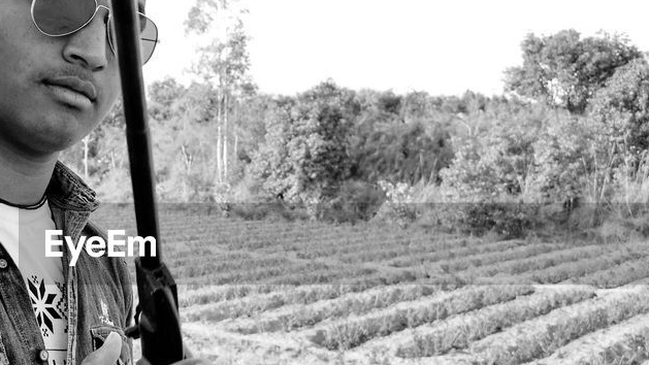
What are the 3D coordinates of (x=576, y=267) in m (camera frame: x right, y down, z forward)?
(1.69, 0.59, 5.39)

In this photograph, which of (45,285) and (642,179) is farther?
(642,179)

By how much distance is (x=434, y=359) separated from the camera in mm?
4285

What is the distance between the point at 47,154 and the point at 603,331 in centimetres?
459

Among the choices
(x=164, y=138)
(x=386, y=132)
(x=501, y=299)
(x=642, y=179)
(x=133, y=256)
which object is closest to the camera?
(x=133, y=256)

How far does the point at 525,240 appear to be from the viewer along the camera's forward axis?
5617 millimetres

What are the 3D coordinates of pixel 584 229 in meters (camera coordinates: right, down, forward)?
(1.64, 0.31, 5.10)

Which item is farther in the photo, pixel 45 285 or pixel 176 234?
pixel 176 234

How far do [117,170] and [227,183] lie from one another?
88.0 inches

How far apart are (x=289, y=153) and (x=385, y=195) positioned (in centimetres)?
195

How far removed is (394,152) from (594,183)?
2.83m

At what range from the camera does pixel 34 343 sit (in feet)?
1.98

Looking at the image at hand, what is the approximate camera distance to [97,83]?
633mm

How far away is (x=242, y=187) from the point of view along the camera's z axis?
9483 millimetres

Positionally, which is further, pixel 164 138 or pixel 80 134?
pixel 164 138

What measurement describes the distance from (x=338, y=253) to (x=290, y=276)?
2.87 ft

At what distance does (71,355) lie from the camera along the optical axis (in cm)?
65

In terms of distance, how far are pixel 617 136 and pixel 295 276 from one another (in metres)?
2.77

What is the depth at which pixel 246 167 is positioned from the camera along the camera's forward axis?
31.8 feet

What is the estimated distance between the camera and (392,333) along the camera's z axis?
491 cm

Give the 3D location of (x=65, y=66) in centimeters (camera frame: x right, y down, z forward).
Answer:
(-22, -10, 61)

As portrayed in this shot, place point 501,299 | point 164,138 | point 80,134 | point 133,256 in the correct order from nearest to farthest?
point 133,256 → point 80,134 → point 501,299 → point 164,138

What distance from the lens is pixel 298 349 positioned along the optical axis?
4.38 meters
